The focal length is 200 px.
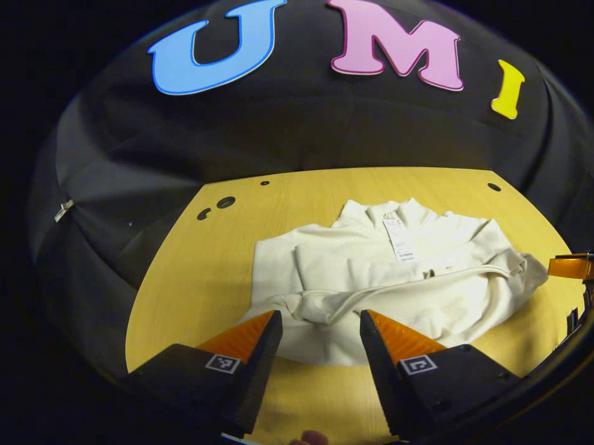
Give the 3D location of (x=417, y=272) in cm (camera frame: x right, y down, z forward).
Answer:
(17.0, 8.1, 23.6)

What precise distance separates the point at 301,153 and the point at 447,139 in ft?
1.456

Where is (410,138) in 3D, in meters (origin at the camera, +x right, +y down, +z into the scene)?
(0.301, -0.268, 0.432)

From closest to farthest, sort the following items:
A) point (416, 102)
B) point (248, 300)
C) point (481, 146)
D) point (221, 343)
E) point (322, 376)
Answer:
point (221, 343) → point (322, 376) → point (248, 300) → point (416, 102) → point (481, 146)

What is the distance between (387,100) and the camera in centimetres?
35.5

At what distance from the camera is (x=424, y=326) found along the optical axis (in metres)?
0.161

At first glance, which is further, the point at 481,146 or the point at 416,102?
the point at 481,146

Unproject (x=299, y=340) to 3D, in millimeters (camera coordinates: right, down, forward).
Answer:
(-2, 159, 197)

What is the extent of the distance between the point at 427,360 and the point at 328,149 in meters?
0.547

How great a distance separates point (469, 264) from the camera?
0.741 ft

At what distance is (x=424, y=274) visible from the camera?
0.230 m

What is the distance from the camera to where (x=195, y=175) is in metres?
0.565

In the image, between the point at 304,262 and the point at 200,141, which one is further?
the point at 200,141

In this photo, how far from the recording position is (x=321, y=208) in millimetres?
436

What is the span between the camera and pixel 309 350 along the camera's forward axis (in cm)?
18.5

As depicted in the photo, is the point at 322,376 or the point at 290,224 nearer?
the point at 322,376

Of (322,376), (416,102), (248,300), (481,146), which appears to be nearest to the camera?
(322,376)

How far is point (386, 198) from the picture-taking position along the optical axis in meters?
0.431

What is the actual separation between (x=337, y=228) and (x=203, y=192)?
0.476 metres

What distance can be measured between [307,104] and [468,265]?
495 millimetres

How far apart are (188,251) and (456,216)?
22.95 inches

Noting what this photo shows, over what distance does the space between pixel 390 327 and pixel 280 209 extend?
386 mm

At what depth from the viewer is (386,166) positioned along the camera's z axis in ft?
1.795
